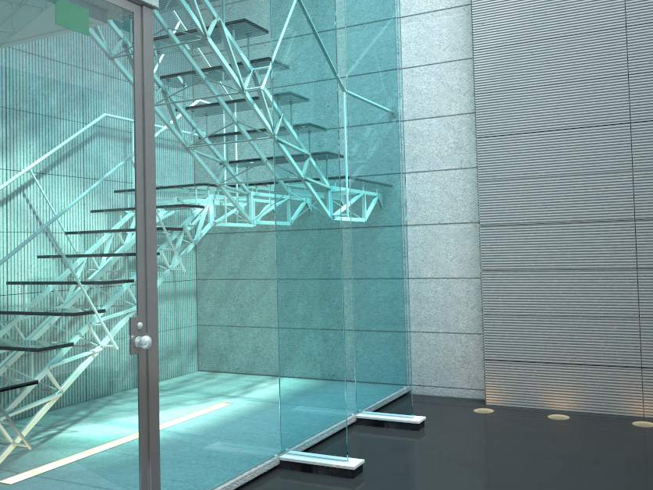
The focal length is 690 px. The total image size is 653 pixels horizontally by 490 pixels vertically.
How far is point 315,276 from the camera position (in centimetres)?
351

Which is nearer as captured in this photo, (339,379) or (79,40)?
(79,40)

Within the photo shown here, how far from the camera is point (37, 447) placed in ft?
7.39

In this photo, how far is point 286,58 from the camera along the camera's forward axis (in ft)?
11.7

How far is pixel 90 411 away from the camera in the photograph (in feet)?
8.05

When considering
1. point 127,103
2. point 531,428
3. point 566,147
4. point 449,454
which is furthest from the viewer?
point 566,147

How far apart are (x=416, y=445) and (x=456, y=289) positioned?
4.96 ft

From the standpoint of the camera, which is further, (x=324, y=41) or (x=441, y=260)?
(x=441, y=260)

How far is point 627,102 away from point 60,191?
3.58 m

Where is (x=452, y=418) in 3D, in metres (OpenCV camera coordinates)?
(0.81, 1.11, 4.49)

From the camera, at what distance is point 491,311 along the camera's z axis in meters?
4.83

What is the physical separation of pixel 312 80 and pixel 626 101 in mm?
2199

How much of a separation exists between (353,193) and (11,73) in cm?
256

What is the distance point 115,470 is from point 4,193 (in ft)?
3.60

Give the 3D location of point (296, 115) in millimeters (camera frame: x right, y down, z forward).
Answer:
(-157, -672, 3555)

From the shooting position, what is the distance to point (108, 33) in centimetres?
257

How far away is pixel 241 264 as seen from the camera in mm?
3322

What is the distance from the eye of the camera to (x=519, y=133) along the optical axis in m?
4.74

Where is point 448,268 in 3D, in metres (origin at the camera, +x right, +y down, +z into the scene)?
(0.90, 0.17, 5.15)

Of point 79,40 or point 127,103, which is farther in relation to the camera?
point 127,103

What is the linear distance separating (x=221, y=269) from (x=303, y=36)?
1294 millimetres

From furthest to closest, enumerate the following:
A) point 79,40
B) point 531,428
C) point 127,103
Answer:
point 531,428, point 127,103, point 79,40

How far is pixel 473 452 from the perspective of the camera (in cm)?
375
